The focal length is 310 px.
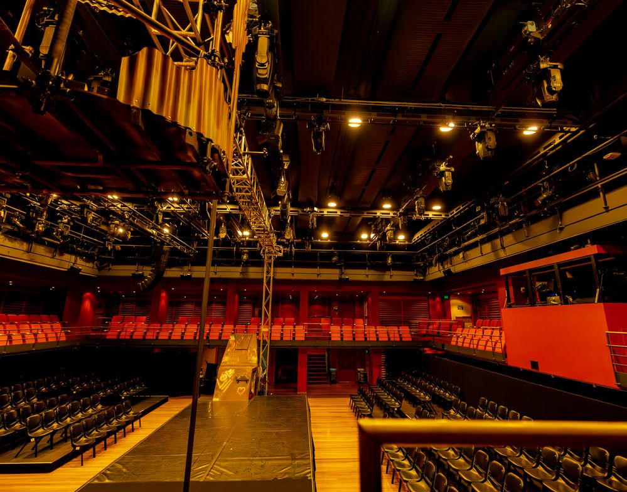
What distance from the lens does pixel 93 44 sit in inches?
199

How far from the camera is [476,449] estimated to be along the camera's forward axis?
520 cm

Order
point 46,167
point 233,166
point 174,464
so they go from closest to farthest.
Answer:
point 46,167, point 174,464, point 233,166

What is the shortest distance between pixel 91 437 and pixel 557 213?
1187cm

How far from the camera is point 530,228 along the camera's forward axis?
836 cm

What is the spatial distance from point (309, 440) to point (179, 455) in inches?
78.5

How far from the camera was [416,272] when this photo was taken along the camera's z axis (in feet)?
51.1

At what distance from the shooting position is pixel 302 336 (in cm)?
1273

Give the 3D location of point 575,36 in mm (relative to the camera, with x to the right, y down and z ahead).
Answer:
(4019, -3207, 4723)

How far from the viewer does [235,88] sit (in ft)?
7.71

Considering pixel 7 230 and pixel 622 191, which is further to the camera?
pixel 7 230

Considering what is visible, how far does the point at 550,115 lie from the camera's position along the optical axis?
6.18 metres

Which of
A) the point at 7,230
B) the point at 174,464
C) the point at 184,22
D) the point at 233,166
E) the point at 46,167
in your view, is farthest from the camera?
the point at 7,230

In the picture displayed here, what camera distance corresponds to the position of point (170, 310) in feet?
55.9

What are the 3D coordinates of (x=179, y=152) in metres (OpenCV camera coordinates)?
(-0.88, -0.61, 2.02)

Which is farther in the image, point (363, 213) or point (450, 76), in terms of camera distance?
point (363, 213)

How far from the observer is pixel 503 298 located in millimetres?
10531

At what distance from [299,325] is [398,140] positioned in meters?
9.21

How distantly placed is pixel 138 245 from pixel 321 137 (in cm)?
1209

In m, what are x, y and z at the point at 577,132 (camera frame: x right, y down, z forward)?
(5.46, -2.35, 6.39)

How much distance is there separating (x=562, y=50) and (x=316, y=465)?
8.84 meters

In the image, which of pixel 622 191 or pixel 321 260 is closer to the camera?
pixel 622 191

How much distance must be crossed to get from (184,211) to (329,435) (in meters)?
7.97
